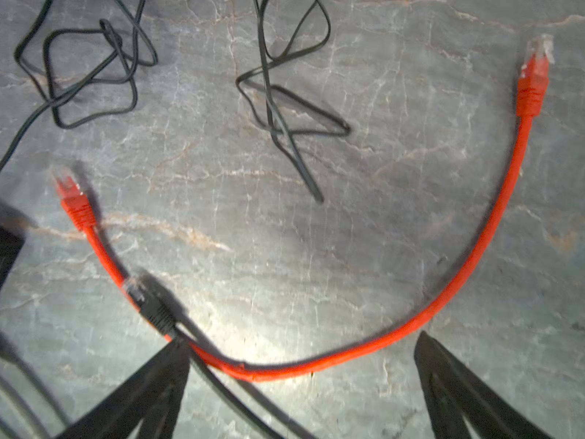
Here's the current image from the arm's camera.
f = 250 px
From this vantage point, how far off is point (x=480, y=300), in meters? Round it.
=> 0.16 m
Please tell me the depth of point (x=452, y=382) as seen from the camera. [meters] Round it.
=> 0.08 m
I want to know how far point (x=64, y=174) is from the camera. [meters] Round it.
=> 0.19 m
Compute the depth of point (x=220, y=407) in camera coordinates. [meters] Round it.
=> 0.18 m
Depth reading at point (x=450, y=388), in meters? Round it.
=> 0.08 m
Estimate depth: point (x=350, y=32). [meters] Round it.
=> 0.16 m
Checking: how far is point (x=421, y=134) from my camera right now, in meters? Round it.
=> 0.16 m
